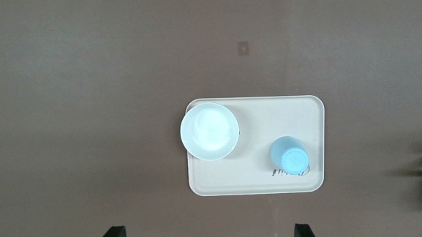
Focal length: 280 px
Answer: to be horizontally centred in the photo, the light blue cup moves left.
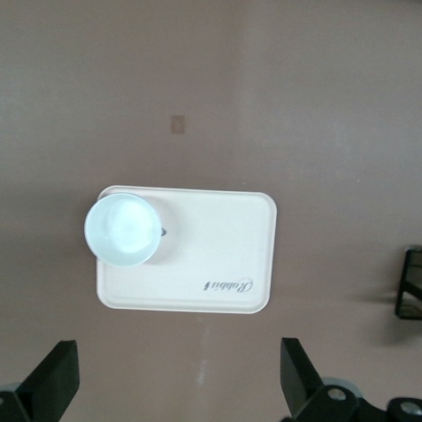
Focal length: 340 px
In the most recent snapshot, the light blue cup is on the left.
